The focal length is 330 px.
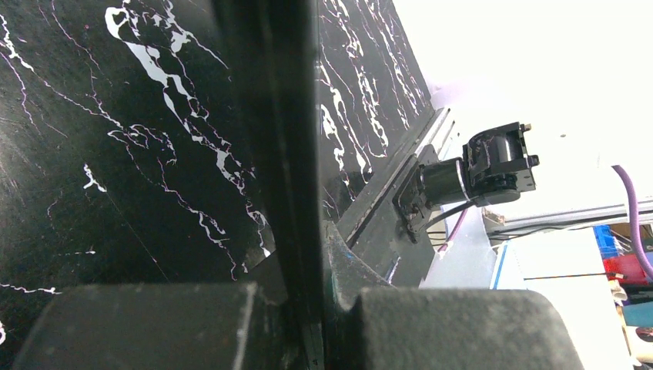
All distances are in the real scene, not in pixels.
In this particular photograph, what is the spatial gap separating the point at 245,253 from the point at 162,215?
0.203 feet

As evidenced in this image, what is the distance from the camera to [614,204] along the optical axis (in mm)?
639

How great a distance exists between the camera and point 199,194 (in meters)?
0.211

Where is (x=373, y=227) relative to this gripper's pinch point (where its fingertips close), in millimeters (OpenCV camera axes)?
(61, 26, 222)

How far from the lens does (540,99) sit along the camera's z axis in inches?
24.30

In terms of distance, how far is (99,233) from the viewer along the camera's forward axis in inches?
6.44

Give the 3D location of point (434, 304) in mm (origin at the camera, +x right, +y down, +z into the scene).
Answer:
(11, 11, 32)

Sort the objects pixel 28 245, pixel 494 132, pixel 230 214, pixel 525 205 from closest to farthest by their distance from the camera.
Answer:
pixel 28 245
pixel 230 214
pixel 494 132
pixel 525 205

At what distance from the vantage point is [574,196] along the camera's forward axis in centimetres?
66.8

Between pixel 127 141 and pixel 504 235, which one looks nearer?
pixel 127 141

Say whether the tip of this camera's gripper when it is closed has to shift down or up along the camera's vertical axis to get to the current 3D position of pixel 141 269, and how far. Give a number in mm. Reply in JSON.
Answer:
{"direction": "down", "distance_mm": 25}

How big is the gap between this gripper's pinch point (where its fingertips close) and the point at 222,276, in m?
0.094

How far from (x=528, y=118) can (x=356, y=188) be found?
1.584 feet

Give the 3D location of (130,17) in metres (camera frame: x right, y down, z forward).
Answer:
(-0.116, -0.104, 0.201)

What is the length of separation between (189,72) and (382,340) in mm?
236

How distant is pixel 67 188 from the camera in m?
0.157

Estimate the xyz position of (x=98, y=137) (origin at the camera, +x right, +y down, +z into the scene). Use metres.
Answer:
(-0.116, -0.027, 0.172)

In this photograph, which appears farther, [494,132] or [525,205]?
[525,205]

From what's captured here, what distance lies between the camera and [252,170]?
0.822 ft

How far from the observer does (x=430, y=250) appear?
0.472 m

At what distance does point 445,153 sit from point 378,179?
0.294 m

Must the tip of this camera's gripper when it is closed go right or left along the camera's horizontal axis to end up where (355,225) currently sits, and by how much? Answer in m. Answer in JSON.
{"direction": "right", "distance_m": 0.039}

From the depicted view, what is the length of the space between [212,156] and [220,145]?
0.011 metres

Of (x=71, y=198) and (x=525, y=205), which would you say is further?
(x=525, y=205)

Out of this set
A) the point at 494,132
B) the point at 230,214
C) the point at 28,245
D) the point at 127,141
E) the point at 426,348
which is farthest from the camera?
the point at 494,132

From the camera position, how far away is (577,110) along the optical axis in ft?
1.961

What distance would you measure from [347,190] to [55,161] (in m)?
0.245
